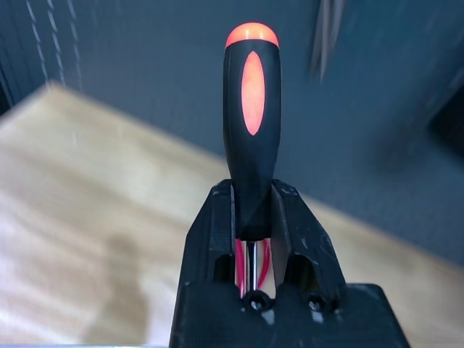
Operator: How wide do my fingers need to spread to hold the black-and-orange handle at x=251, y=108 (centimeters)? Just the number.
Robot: 2.2
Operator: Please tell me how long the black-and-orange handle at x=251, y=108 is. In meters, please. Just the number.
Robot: 0.085
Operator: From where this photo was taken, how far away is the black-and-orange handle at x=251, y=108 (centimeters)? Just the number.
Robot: 11.0
